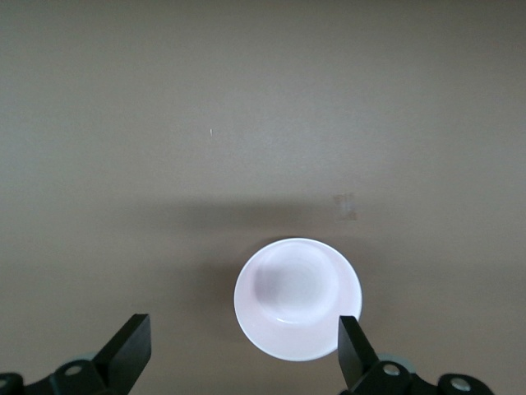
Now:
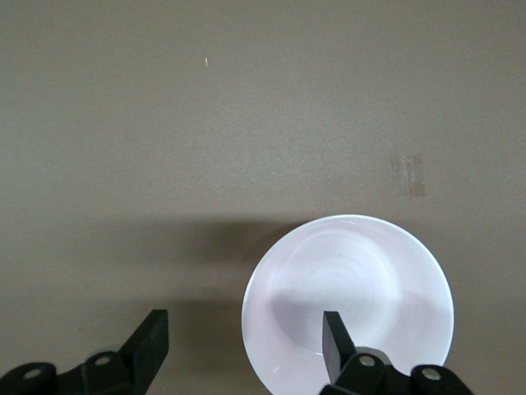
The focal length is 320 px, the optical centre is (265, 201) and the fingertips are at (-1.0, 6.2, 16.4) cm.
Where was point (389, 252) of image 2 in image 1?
[331, 259]
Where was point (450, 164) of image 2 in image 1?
[374, 199]
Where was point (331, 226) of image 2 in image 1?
[294, 241]
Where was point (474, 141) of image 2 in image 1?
[390, 185]
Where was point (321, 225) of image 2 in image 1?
[288, 241]
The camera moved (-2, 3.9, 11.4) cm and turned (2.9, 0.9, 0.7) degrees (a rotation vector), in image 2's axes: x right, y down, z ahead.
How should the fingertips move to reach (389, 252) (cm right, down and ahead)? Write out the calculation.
In image 1: (331, 259)
Lens distortion: small
Corrected for the turn = (331, 259) rotated by (-2.9, -0.9, -0.7) degrees = (327, 275)
Shift in x = 327 - 389 = -62 px
Pixels from centre = 327 - 265 = 62 px
Depth = (focal length × move right - pixels from centre × move ahead) / shift = (320 × (-2) - 62 × 11.4) / (-62) = (-640 - 706.8) / (-62) = -1346.8 / (-62) = 21.7 cm
Right of the camera = (x - centre x) × depth / focal length = (389 - 265) × 21.7 / 320 = 8.4 cm
Down from the camera = (y - centre y) × depth / focal length = (252 - 201) × 21.7 / 320 = 3.5 cm
Offset = (right, down, depth) - fingertips = (8.4, 3.5, 21.7) - (-1.0, 6.2, 16.4) = (9.4, -2.7, 5.3) cm
Between the fingers? no
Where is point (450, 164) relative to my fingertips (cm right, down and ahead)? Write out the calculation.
In image 1: (374, 199)
Lens distortion: small
Corrected for the turn = (374, 199) rotated by (-2.9, -0.9, -0.7) degrees = (369, 214)
Shift in x = 369 - 450 = -81 px
Pixels from centre = 369 - 265 = 104 px
Depth = (focal length × move right - pixels from centre × move ahead) / shift = (320 × (-2) - 104 × 11.4) / (-81) = (-640 - 1185.6) / (-81) = -1825.6 / (-81) = 22.5 cm
Right of the camera = (x - centre x) × depth / focal length = (450 - 265) × 22.5 / 320 = 13.0 cm
Down from the camera = (y - centre y) × depth / focal length = (164 - 201) × 22.5 / 320 = -2.6 cm
Offset = (right, down, depth) - fingertips = (13.0, -2.6, 22.5) - (-1.0, 6.2, 16.4) = (14.0, -8.8, 6.1) cm
Between the fingers? no
